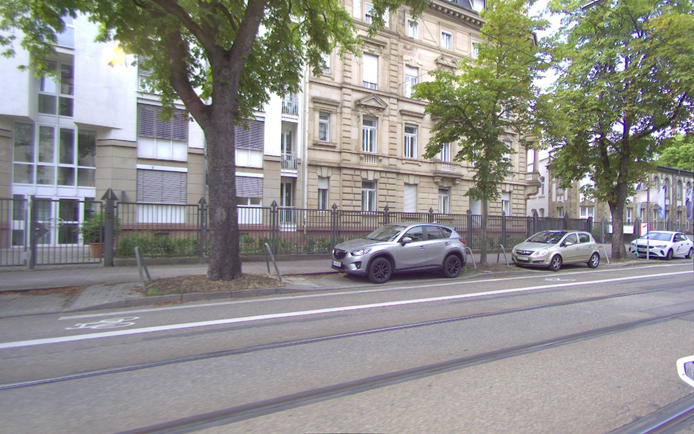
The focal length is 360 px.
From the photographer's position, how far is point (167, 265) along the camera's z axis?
1150 cm

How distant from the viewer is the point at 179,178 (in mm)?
17380

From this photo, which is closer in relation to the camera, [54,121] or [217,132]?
[217,132]

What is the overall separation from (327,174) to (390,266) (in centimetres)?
1184

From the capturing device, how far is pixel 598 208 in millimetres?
34567

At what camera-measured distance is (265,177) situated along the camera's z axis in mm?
19280

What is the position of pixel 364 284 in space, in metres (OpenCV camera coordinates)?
(0.39, 1.68, 9.59)

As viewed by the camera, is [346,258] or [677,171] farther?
[677,171]

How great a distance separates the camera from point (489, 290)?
8.46 m

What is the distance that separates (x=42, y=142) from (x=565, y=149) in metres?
25.6

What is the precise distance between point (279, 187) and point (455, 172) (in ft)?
40.1

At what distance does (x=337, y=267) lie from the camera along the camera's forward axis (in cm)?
1000

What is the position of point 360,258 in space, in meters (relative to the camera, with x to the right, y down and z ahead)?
(0.28, 1.01, 9.57)

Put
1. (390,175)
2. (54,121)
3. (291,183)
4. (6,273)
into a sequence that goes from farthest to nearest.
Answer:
(390,175) → (291,183) → (54,121) → (6,273)

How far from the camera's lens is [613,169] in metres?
17.9

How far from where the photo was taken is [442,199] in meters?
25.9

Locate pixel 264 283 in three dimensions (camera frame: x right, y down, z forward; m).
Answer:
(-2.06, 1.47, 8.56)

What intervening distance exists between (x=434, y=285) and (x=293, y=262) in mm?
5403

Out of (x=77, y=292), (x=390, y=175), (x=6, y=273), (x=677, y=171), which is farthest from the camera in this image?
(x=677, y=171)

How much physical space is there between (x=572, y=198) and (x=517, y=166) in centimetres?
1145

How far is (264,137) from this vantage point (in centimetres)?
1924

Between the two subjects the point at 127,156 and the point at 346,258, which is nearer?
the point at 346,258

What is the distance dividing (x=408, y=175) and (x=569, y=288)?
15.7 m
